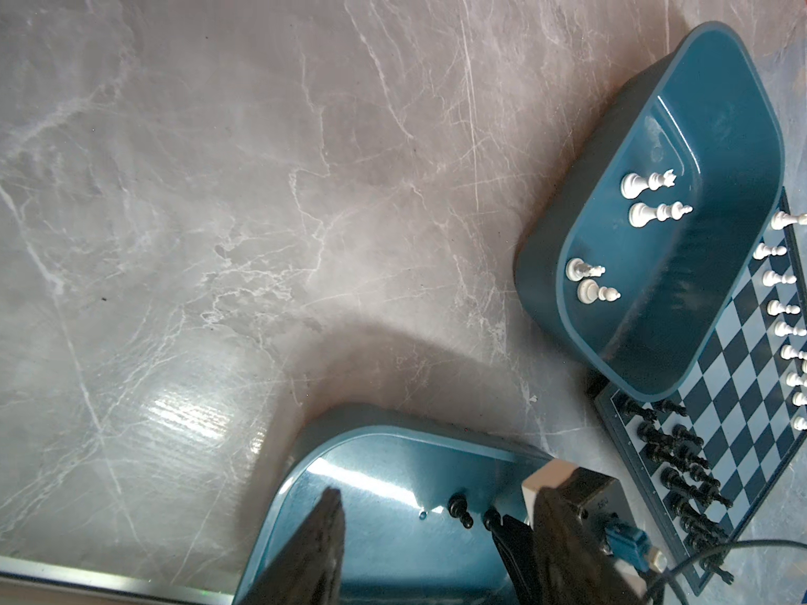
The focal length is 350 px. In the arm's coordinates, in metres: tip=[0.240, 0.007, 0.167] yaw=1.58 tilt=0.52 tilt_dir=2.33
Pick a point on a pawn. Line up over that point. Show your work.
Pawn: pixel (591, 293)
Spot straight below the gripper: (345, 361)
Offset right in the image: about 0.204 m
Offset up in the image: about 0.038 m
Image right, in the arm's axes = (cos(yaw), sin(yaw)) = (cos(1.58), sin(1.58)) = (-0.009, 1.000)
Image up, in the arm's axes = (-sin(yaw), cos(yaw)) = (-1.000, -0.009)
Move = offset right * image right + offset up * image up = 0.204 * (-0.009, 1.000) + 0.038 * (-1.000, -0.009) = (-0.040, 0.204) m
New position = tip + move = (0.240, 0.007) + (-0.040, 0.204) = (0.200, 0.211) m
Distance to move = sqrt((-0.040)^2 + 0.204^2) = 0.208 m
Lined up to begin with (within 0.02 m)? 0.208 >= 0.02, so no
